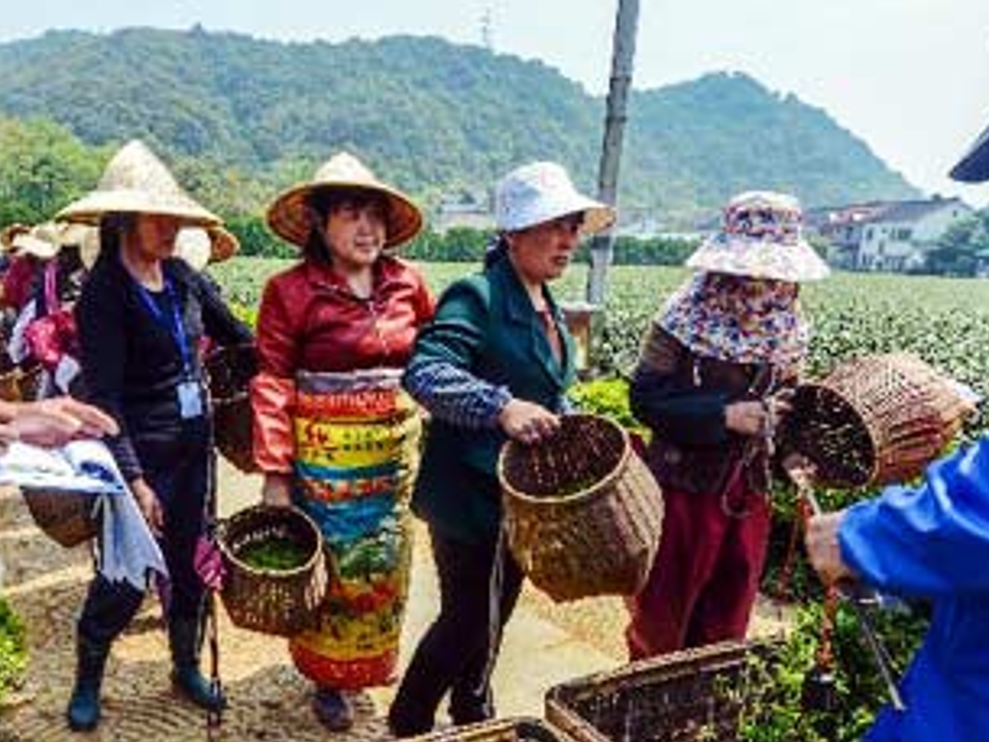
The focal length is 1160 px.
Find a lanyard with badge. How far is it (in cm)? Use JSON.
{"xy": [183, 348], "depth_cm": 294.8}
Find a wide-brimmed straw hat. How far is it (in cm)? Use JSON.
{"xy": [147, 196], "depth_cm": 288.0}
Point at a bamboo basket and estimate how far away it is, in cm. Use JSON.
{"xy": [873, 422], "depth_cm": 216.7}
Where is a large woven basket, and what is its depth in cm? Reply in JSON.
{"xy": [582, 510], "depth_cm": 209.7}
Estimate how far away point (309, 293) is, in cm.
277.7
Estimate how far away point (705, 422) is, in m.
2.645
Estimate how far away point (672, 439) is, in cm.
273.1
